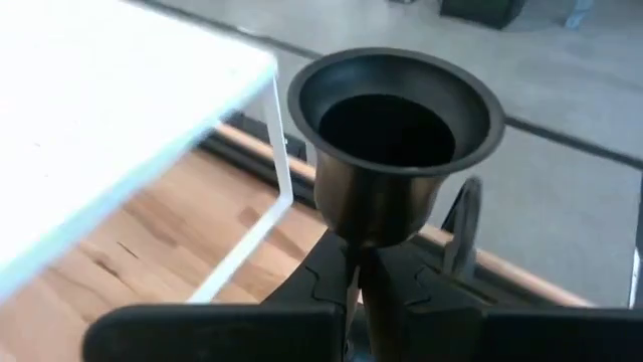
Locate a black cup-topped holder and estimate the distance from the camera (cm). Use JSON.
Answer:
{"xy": [392, 136], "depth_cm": 9.4}

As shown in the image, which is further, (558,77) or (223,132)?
(558,77)

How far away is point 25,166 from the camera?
0.15m

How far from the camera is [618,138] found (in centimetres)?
153.7

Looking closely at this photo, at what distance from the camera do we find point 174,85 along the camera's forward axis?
18.6cm

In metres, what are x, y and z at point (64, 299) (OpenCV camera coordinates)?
(-0.210, 0.094, 0.264)

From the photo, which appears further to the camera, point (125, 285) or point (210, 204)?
point (210, 204)

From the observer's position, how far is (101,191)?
0.14 m

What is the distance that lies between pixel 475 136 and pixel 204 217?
28.2 cm

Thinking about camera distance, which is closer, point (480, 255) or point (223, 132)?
point (480, 255)

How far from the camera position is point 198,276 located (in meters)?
0.28

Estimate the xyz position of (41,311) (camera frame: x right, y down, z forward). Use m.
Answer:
(-0.224, 0.102, 0.259)

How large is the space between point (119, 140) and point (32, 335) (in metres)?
0.20

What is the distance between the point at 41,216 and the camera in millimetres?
133

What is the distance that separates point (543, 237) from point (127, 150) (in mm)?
1423

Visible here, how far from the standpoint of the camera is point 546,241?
1.21 meters

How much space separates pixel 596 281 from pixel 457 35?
1.63 m

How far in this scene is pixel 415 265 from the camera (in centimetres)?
7.2
